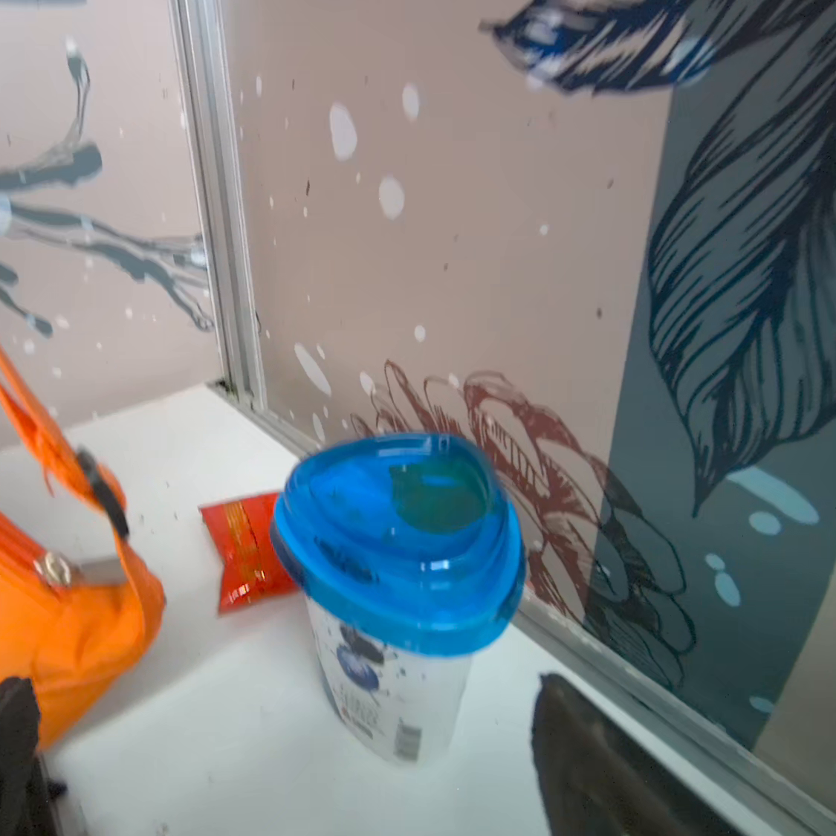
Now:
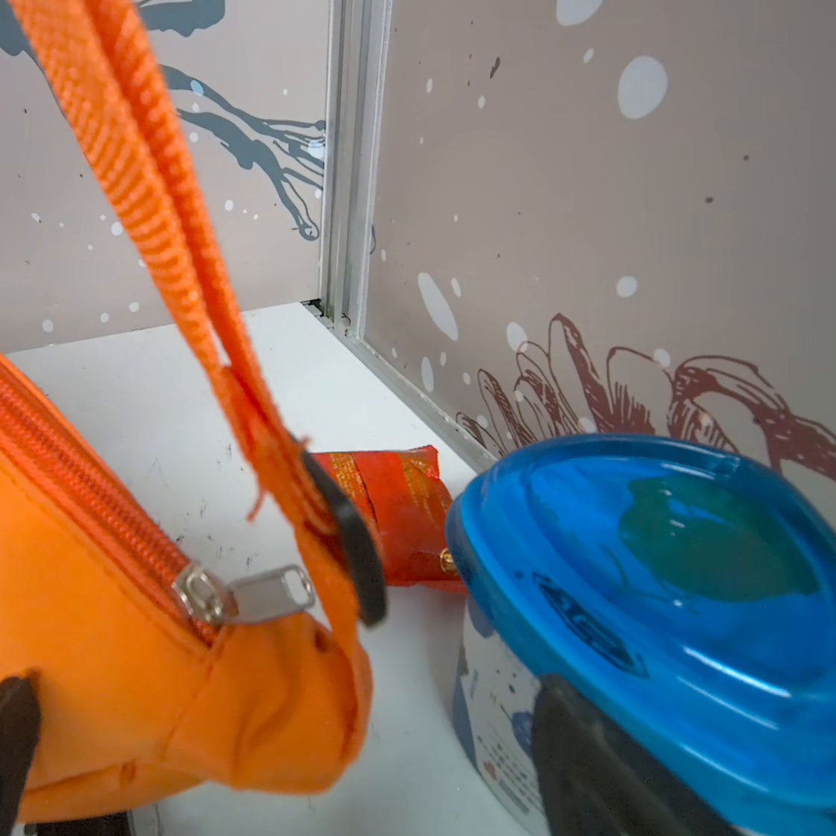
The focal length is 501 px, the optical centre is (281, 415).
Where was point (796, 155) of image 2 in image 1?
[479, 233]
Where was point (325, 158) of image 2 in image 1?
[206, 264]
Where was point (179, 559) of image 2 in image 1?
[41, 551]
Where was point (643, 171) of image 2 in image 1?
[407, 251]
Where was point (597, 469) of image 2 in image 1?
[372, 463]
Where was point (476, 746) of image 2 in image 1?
[335, 698]
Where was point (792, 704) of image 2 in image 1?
[450, 568]
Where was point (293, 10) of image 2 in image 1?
[159, 156]
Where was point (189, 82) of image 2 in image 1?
[79, 221]
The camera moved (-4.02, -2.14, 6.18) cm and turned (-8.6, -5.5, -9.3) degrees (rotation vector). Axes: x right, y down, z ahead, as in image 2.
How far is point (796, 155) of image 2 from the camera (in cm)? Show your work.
Same point in image 1: (479, 233)
Lens distortion: small, but non-square pixels can throw off triangulation
Estimated depth ≈ 18.3 cm
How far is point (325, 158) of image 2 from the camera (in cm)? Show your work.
Same point in image 1: (206, 264)
Lens distortion: small, but non-square pixels can throw off triangulation
Estimated depth ≈ 48.7 cm
